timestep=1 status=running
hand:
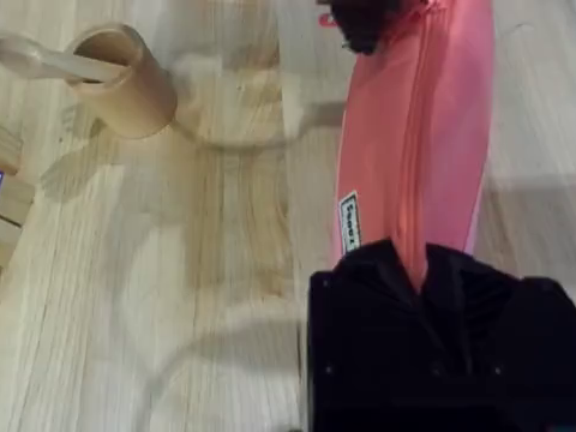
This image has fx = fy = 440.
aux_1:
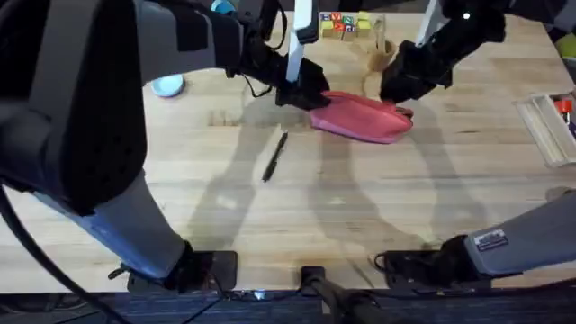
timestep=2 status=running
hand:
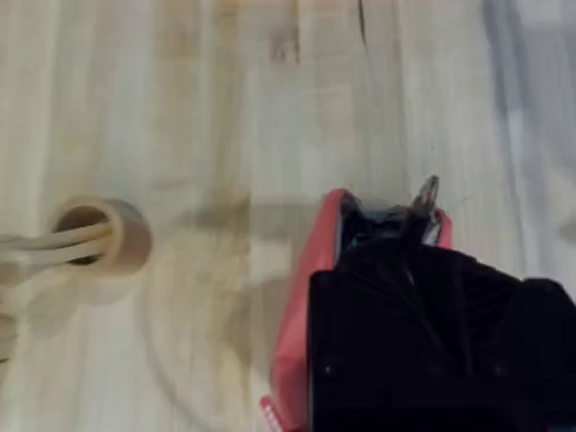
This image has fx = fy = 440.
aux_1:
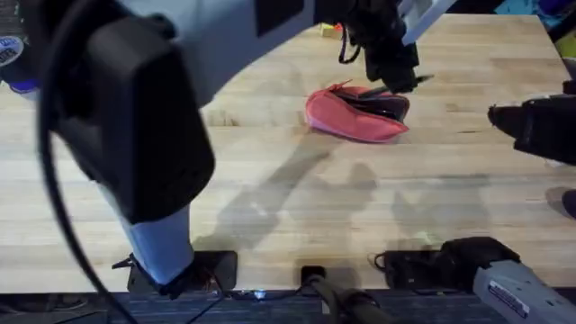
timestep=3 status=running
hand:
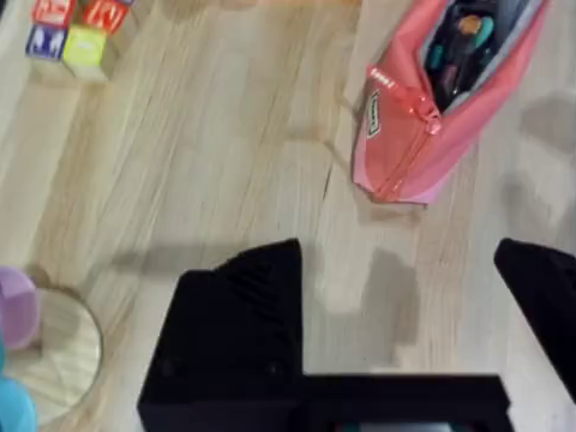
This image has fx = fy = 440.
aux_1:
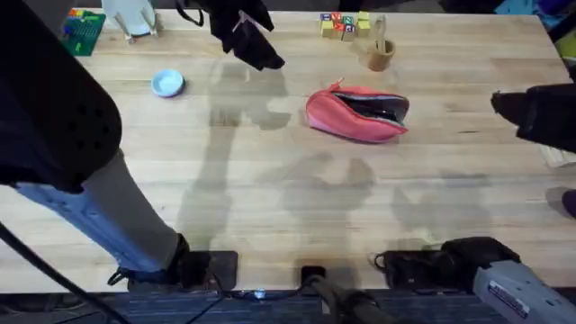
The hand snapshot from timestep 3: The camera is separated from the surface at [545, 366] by 37.5 centimetres.
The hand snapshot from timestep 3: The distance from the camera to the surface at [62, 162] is 37.9 centimetres.
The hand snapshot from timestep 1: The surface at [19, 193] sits 32.1 centimetres from the camera.
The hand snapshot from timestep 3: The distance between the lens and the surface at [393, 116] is 32.9 centimetres.
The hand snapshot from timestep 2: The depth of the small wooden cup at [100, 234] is 33.5 centimetres.
